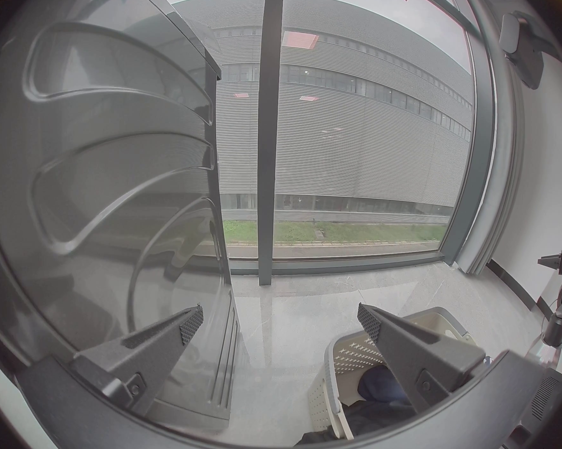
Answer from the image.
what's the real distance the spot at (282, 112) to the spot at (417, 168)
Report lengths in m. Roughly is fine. 0.84
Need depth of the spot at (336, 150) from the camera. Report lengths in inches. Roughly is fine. 29
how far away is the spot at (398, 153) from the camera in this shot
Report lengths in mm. 750
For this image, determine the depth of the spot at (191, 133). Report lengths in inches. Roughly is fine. 8
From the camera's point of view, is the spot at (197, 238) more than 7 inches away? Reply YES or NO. YES
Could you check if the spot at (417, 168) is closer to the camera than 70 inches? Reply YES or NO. YES
